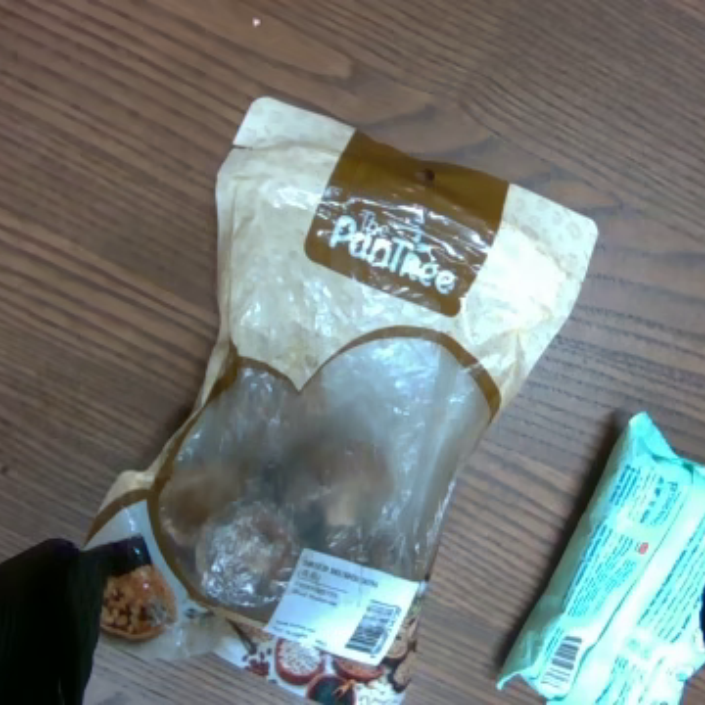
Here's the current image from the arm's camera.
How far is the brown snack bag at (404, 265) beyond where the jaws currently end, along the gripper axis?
Looks like 17.1 cm.
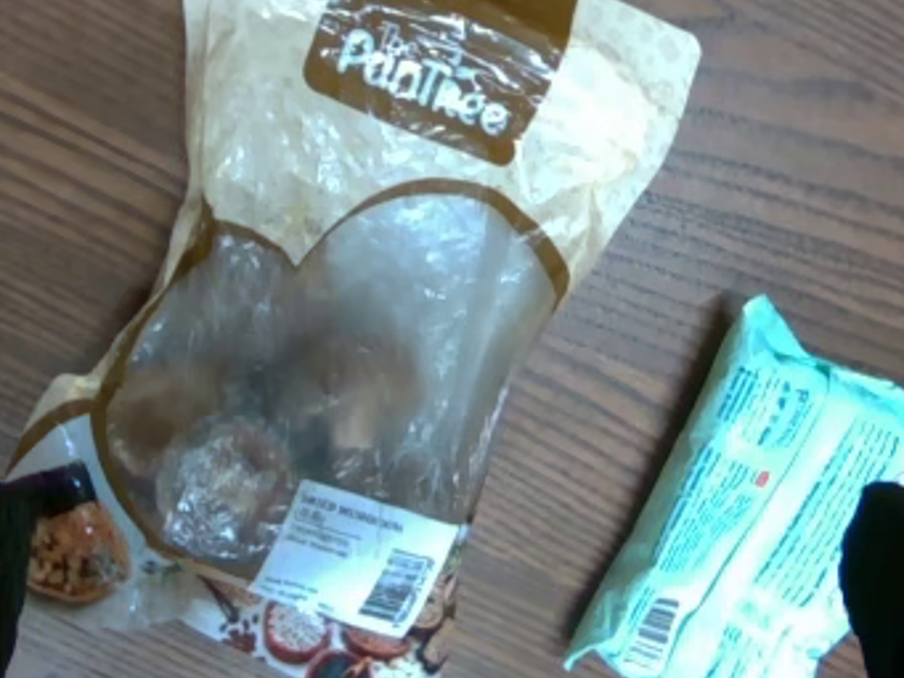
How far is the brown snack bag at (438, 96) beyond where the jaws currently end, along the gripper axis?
Looks like 17.1 cm.
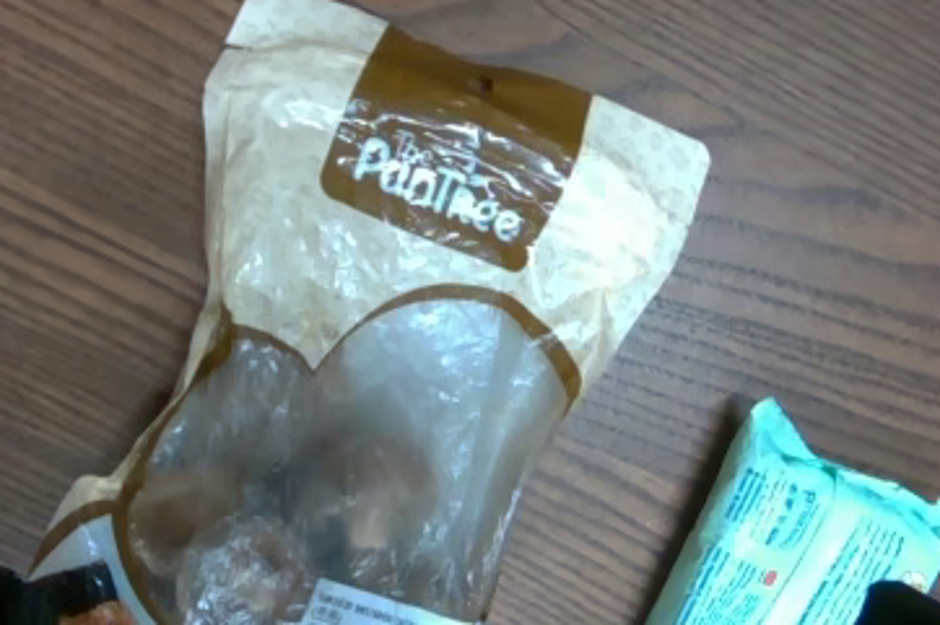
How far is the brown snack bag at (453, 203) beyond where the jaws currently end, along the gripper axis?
Looks like 17.0 cm.
